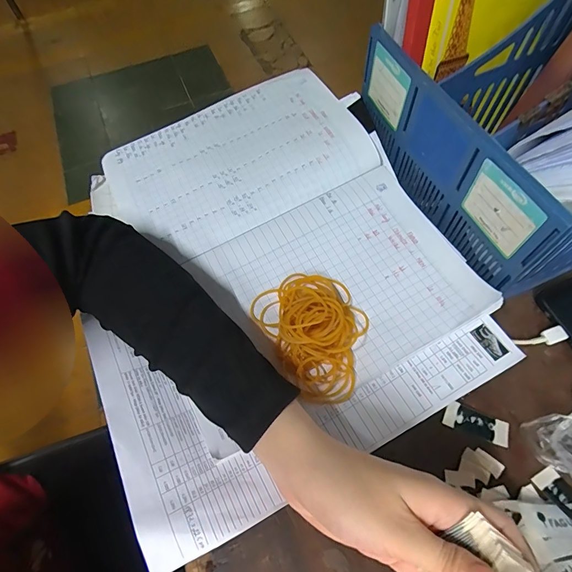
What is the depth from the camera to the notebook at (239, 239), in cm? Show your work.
Edges: (117, 456), (490, 285)
True size across the view ≈ 37.0 cm
Size in pixels = √((490 - 117)² + (456 - 285)²) = 410 px
Focal length ≈ 370 px
Distance from the camera = focal length × true size / size in pixels = 370 × 37.0 / 410 = 33.4 cm
